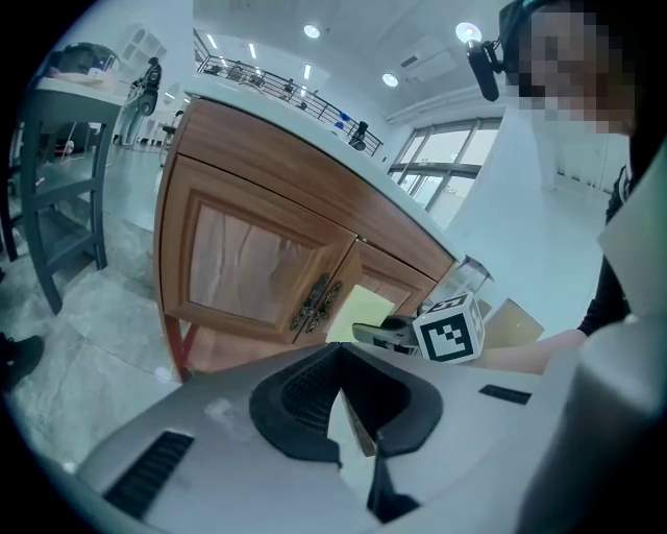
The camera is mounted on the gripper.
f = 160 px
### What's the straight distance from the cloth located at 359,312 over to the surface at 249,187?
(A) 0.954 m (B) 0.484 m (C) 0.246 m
C

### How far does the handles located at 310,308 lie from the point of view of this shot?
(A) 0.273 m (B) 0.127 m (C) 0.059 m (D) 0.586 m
A

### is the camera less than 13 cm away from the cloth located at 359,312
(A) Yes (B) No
B

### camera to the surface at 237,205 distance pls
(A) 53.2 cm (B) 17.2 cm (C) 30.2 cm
B

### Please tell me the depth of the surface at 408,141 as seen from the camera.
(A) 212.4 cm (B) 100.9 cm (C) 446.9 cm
C

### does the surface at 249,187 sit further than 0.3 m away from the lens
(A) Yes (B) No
B

